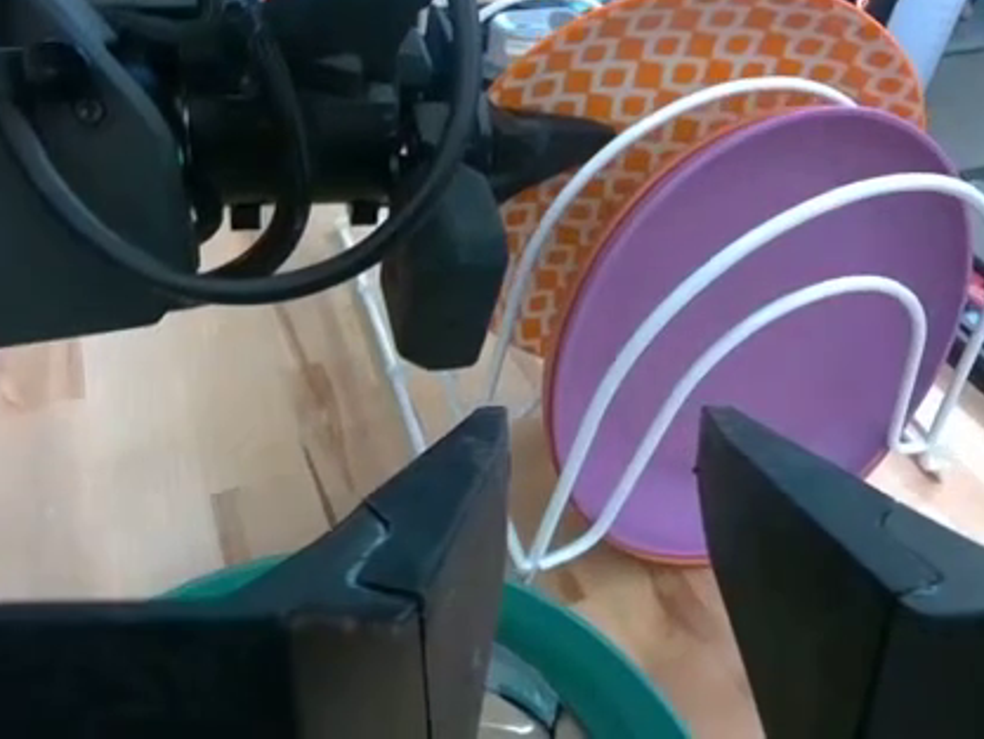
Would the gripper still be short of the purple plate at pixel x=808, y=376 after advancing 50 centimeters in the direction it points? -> no
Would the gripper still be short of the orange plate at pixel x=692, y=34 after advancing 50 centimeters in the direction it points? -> no
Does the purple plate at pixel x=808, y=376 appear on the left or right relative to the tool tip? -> right
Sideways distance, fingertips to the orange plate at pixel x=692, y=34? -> right: 1.4 inches
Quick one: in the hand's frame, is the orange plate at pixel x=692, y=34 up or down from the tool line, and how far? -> up: 2.0 inches
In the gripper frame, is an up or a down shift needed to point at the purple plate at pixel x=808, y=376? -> down
